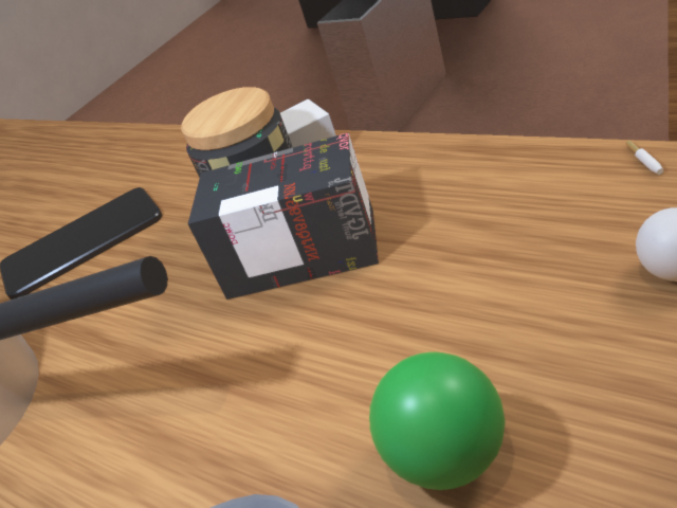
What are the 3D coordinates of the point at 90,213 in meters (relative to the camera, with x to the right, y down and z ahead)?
(-0.246, -0.040, 0.694)

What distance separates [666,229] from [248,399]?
0.881 ft

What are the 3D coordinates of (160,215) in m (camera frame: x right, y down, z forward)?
(-0.168, -0.036, 0.659)

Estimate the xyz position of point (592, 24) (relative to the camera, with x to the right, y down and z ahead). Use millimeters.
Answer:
(785, -708, 2207)

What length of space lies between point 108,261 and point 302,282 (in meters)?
0.21

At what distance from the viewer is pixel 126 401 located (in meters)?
0.48

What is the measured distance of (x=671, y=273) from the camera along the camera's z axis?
0.41 meters

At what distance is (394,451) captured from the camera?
332mm

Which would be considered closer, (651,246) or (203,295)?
(651,246)

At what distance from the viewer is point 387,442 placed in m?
0.33

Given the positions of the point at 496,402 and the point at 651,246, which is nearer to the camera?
the point at 496,402

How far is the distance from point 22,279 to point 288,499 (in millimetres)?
374

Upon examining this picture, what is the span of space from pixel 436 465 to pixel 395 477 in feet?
0.18

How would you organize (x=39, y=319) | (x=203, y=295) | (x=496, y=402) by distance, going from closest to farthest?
1. (x=496, y=402)
2. (x=39, y=319)
3. (x=203, y=295)

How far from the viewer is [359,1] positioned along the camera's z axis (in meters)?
1.91

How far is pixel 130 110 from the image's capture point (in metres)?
2.79

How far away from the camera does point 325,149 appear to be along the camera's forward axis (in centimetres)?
51.5

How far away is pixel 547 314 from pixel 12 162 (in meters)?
0.72

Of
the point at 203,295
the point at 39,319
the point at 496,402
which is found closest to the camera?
the point at 496,402

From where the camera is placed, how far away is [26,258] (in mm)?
659

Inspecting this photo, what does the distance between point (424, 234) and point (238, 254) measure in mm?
139

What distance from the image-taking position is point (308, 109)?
64.3cm
